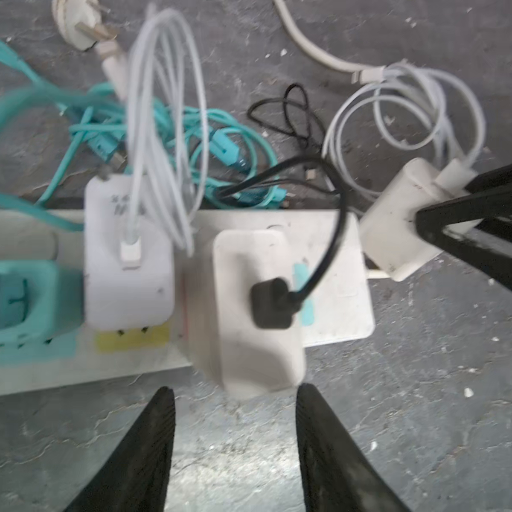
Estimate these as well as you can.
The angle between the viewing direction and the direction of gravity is 23 deg.
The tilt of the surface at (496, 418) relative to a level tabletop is 0 deg.
